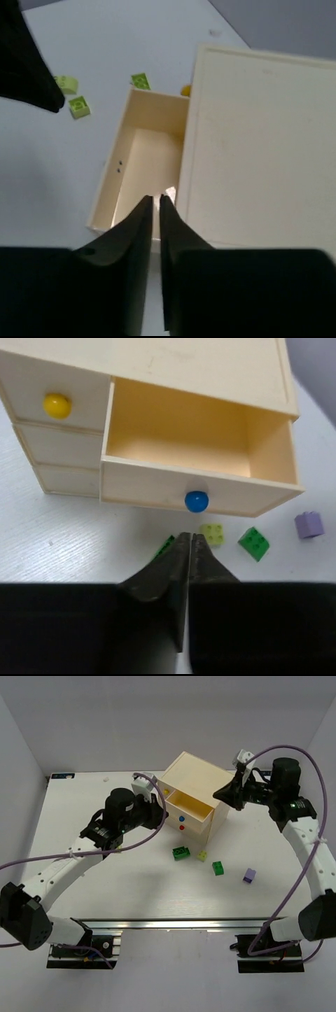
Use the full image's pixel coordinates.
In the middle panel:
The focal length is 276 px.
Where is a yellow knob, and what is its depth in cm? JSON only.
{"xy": [57, 405], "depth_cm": 19.7}
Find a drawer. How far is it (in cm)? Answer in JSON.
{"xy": [193, 443], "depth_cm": 27.5}
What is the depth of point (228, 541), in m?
0.442
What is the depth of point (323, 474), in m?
0.565
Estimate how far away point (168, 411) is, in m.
0.272
